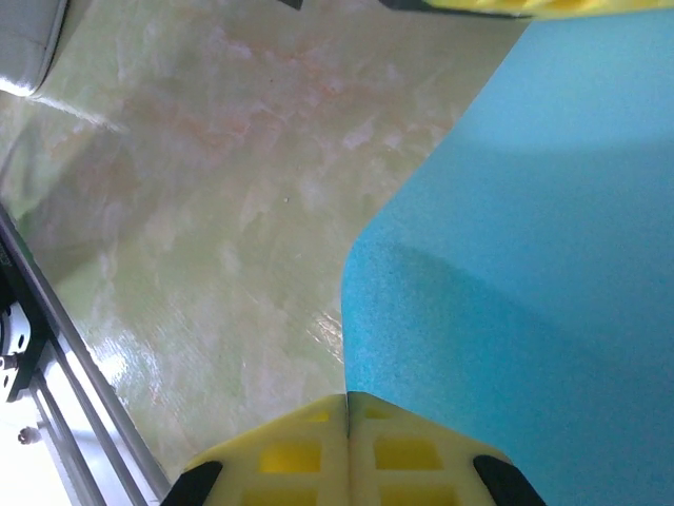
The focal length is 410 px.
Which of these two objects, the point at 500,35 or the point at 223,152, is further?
the point at 223,152

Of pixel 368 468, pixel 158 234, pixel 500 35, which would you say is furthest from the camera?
pixel 158 234

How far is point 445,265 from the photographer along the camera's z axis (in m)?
0.126

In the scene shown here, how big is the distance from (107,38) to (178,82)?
9.3 cm

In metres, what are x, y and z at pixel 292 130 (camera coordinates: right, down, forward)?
(-0.020, -0.051, 0.168)

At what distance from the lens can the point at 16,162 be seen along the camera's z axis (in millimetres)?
329

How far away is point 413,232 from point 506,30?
68mm

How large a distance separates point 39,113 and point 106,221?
14.4 cm

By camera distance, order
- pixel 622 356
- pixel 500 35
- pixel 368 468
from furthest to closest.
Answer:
pixel 500 35 → pixel 622 356 → pixel 368 468

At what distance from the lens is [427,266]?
12.9 cm

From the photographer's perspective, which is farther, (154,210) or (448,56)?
(154,210)

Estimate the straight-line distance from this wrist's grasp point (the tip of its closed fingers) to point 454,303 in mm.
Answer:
49

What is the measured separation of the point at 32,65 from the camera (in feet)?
0.984

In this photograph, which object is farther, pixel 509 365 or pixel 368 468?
pixel 509 365

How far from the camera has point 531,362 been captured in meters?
0.109

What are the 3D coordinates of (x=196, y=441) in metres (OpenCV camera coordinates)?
(-0.065, 0.085, 0.186)

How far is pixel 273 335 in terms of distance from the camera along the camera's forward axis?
0.544 ft

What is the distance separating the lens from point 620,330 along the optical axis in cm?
9.9

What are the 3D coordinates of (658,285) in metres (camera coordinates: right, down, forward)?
(0.076, 0.007, 0.096)

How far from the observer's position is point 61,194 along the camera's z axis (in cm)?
28.0

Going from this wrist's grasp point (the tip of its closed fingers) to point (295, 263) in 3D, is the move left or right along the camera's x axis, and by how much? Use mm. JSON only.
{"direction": "left", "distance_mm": 19}

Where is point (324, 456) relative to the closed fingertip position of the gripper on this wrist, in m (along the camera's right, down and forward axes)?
(-0.004, -0.004, -0.027)

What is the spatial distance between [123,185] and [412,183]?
0.594 feet

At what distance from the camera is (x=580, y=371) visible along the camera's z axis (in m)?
0.103

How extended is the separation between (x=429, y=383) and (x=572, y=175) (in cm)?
7.2

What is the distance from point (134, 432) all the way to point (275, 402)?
10.1 centimetres

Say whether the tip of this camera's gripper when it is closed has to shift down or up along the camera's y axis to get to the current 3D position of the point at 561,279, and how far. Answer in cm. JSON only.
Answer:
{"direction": "up", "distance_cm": 3.0}
